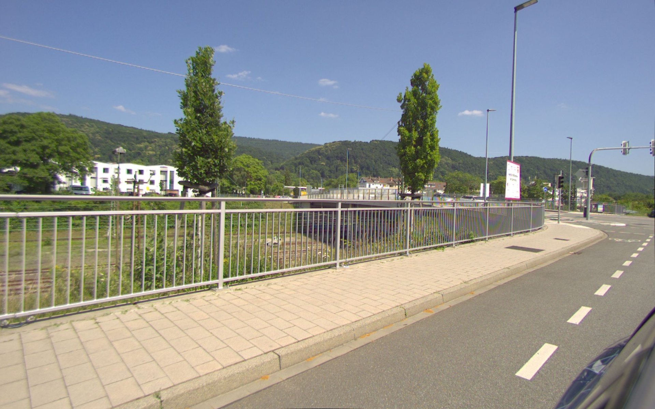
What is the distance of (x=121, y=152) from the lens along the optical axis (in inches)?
776

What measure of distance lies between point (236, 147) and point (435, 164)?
6.52 m

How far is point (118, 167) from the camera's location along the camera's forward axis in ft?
64.8

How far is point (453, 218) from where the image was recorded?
32.4ft

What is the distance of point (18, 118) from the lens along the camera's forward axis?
199ft

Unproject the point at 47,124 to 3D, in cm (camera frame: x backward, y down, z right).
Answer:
(-6356, -1374, -5171)

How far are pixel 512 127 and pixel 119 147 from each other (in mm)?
20020

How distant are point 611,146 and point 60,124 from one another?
87.5m

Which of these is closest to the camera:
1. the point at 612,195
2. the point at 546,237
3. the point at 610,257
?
the point at 610,257

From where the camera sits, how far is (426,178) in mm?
10664

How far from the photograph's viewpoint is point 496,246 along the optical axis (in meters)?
10.1

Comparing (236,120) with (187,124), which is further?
(236,120)

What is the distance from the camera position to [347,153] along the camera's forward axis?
206 ft

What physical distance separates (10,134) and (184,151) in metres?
75.7

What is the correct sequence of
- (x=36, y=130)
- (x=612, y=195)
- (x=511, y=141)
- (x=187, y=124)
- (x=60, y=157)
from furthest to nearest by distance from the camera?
1. (x=60, y=157)
2. (x=36, y=130)
3. (x=612, y=195)
4. (x=511, y=141)
5. (x=187, y=124)

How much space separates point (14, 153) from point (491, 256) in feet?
255

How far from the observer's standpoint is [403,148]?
11.2m

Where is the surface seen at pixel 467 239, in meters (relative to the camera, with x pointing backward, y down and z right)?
(-10.45, 1.15, 4.46)

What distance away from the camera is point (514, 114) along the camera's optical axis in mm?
13959

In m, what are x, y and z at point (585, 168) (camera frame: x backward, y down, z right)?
(-24.94, -2.30, 19.30)

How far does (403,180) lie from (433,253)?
3.01 m

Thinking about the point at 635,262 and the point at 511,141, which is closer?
the point at 635,262

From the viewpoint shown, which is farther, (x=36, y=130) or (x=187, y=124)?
(x=36, y=130)
